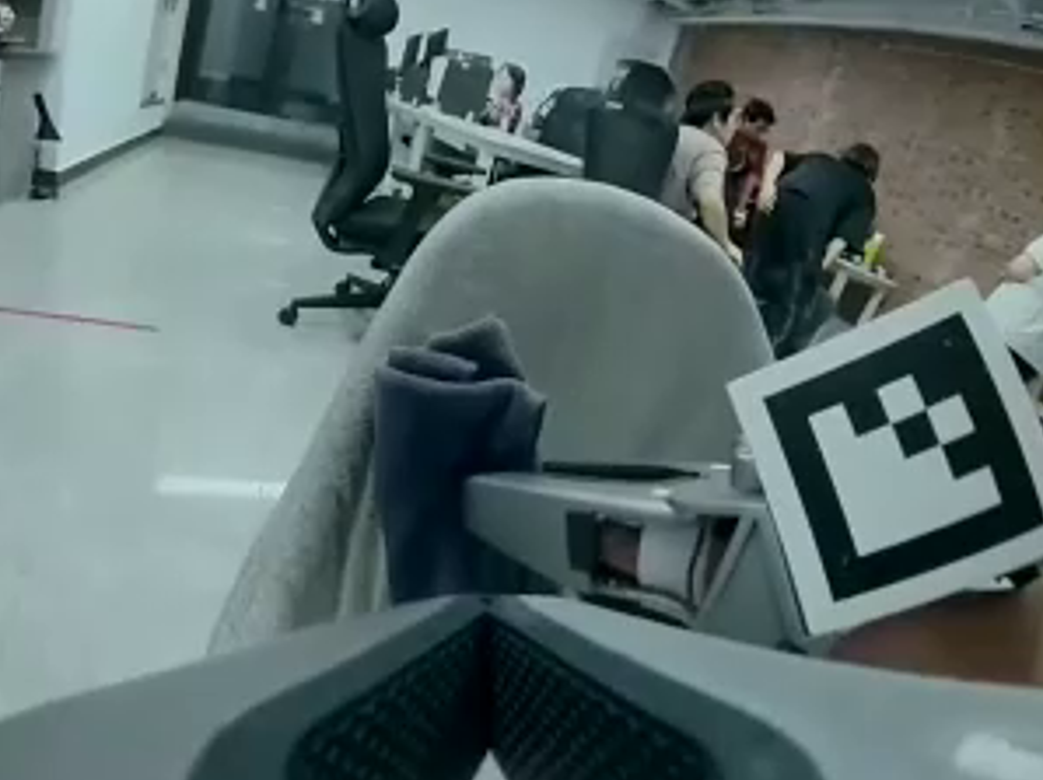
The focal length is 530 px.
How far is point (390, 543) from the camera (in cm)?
21.9
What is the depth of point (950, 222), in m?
2.579
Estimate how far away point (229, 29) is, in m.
3.768
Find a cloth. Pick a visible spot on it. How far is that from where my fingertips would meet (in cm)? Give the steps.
Where the fingertips would meet: pixel (514, 583), depth ≈ 11.0 cm
Cloth: pixel (446, 456), depth ≈ 20.7 cm
Ahead = object depth - fingertip depth = 20.7 - 11.0 = 9.7 cm
Right of the fingertips ≈ -2.1 cm
Down from the fingertips ≈ -0.7 cm
Distance = √(ahead² + right² + down²) = √(9.7² + (-2.1)² + (-0.7)²) = 9.9 cm
